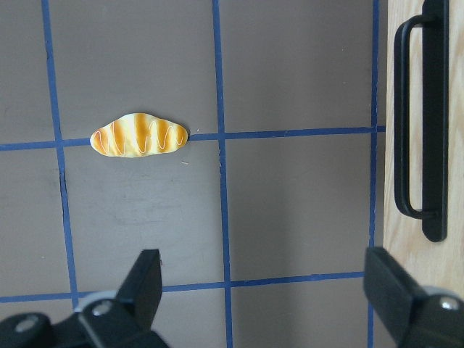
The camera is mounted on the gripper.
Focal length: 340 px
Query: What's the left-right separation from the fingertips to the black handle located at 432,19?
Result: Right by 151 millimetres
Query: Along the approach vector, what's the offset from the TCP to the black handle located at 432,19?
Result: 164 millimetres
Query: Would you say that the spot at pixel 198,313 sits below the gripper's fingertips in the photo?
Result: Yes
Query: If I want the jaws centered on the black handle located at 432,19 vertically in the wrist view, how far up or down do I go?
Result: Up by 139 millimetres
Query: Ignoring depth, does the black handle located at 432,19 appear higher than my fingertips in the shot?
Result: Yes
